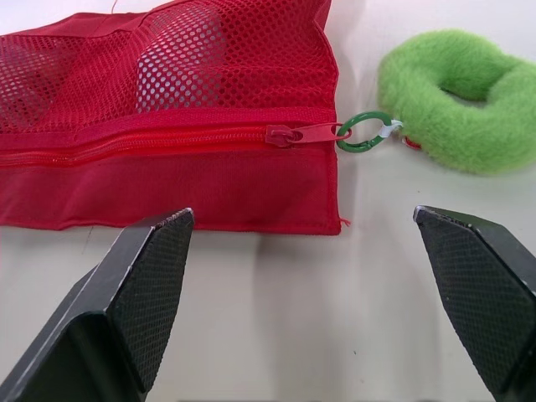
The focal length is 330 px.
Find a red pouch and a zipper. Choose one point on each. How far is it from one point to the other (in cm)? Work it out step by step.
Red pouch: pixel (136, 116), depth ≈ 15.1 cm
Zipper: pixel (159, 141), depth ≈ 14.2 cm
Difference across the image ≈ 1.9 cm
Depth difference = 15.1 − 14.2 = 0.9 cm
Distance = √(difference across the image² + depth difference²) = √(1.9² + 0.9²) = 2.1 cm
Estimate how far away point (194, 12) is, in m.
0.173
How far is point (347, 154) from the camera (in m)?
0.138
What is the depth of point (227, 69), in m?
0.153
